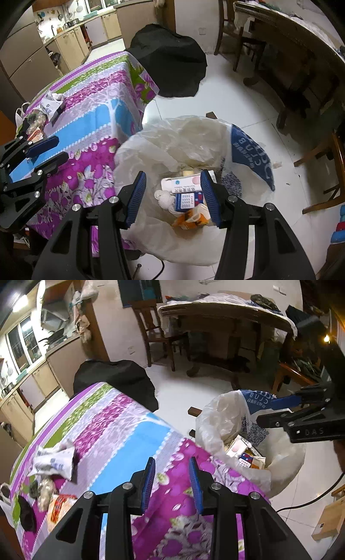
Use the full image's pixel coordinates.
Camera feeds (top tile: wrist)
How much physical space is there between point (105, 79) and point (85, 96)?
0.066m

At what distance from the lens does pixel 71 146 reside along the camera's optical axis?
0.187 m

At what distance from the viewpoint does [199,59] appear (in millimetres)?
1004

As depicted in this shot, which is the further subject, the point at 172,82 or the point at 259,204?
the point at 172,82

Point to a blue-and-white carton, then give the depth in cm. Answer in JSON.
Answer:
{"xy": [187, 201], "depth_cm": 28.0}

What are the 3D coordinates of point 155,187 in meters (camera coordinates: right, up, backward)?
(-0.046, -0.114, -0.316)

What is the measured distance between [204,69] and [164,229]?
122.9cm

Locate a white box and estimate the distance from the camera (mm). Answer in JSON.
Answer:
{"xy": [183, 183], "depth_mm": 307}

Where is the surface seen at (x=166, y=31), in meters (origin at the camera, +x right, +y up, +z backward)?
(-0.073, 1.084, -0.950)

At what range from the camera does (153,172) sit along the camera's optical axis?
270 millimetres

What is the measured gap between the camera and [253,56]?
122.3cm

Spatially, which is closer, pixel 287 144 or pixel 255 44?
pixel 287 144

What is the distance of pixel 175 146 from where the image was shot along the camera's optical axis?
0.804ft

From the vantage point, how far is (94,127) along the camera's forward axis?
0.201 metres

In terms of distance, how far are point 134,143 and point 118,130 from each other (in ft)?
0.155

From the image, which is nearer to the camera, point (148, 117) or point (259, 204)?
point (259, 204)

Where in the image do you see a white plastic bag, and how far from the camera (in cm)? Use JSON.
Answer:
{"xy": [164, 151], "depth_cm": 23.4}

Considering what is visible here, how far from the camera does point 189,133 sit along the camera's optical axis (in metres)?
0.241

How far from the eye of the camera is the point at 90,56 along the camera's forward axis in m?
1.766

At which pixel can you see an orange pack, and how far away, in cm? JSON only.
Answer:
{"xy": [192, 219], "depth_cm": 24.0}

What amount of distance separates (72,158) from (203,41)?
1.631 meters
